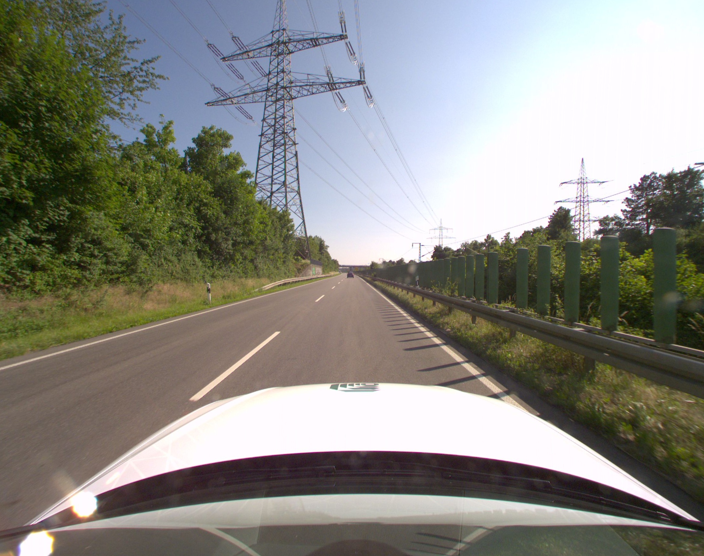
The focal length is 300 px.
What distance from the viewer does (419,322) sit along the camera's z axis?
353 inches

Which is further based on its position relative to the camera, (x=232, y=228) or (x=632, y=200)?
(x=632, y=200)

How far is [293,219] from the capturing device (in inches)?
1955

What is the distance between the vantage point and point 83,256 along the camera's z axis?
1143 centimetres

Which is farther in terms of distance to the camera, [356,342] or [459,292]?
[459,292]

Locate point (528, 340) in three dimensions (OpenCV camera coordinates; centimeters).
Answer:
(346, 122, 594)

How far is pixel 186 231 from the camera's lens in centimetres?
1988

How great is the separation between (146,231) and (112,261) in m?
2.87

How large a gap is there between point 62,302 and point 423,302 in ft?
42.9

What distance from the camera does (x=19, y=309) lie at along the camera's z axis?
8599mm

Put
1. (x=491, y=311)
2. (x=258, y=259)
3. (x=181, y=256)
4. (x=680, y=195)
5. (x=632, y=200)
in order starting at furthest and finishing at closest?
(x=632, y=200), (x=680, y=195), (x=258, y=259), (x=181, y=256), (x=491, y=311)

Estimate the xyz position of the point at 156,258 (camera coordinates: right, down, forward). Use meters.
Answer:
(-10.40, -1.05, 15.79)

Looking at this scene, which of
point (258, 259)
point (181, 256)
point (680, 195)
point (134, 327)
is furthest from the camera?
point (680, 195)

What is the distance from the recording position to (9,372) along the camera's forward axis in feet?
15.4

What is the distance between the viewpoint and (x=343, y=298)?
17.1 m

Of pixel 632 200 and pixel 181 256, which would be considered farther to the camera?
pixel 632 200

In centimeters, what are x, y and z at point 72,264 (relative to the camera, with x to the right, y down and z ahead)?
(-1059, -49, 1122)

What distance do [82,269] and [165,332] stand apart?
6916mm

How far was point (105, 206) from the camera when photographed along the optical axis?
12.1m

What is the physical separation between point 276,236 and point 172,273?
22.3 metres

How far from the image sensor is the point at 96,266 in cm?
1157

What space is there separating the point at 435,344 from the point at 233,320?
254 inches

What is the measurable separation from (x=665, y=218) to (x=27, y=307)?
188 feet
